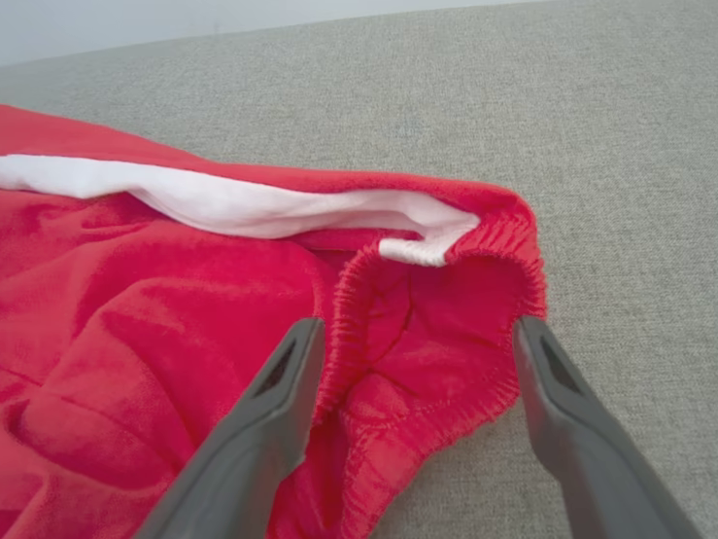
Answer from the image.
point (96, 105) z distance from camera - 29 cm
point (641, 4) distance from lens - 29 cm
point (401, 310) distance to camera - 14 cm
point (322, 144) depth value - 23 cm
